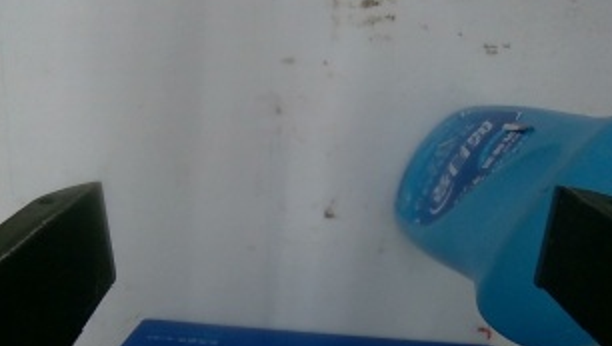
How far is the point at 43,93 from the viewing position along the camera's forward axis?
0.277m

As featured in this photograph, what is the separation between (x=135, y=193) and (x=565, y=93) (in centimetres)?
28.2

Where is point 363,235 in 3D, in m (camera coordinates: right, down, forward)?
(0.037, 0.041, 0.290)

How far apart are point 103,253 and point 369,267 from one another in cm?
22.5

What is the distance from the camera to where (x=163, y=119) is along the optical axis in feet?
0.917

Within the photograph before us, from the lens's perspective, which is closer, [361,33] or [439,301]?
[361,33]

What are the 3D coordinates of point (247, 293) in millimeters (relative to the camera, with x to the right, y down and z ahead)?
(-41, 83, 295)

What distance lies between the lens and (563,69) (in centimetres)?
27.6

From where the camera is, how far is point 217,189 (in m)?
0.286

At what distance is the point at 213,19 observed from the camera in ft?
0.890

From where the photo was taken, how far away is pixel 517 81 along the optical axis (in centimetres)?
27.7

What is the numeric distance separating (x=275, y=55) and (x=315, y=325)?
0.183m

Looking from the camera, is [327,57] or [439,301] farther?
[439,301]

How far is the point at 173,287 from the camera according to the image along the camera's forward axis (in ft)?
0.967

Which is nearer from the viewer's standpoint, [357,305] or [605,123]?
[605,123]

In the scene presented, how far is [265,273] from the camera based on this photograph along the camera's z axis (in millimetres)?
293

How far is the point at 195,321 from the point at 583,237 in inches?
10.54

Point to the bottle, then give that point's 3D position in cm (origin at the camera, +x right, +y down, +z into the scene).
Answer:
(519, 213), at (6.7, 1.3, 14.0)
